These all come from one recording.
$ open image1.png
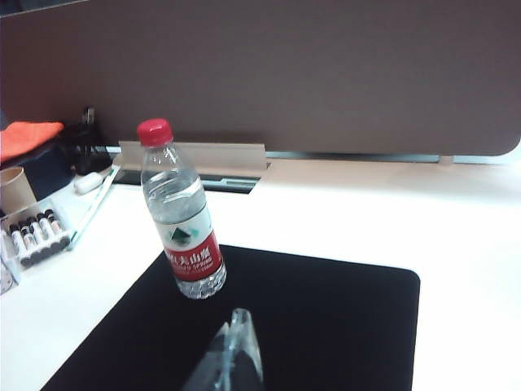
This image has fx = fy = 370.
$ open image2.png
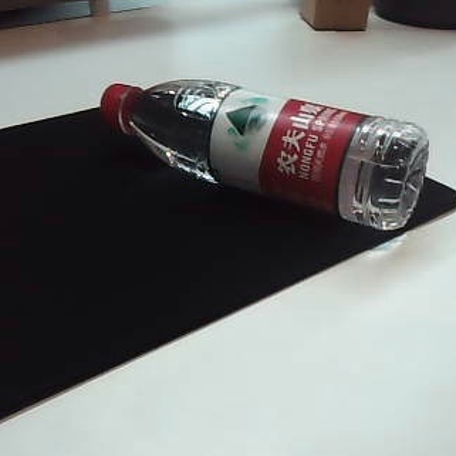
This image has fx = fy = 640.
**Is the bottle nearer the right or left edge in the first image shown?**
left

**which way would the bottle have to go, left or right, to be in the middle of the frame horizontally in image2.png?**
left

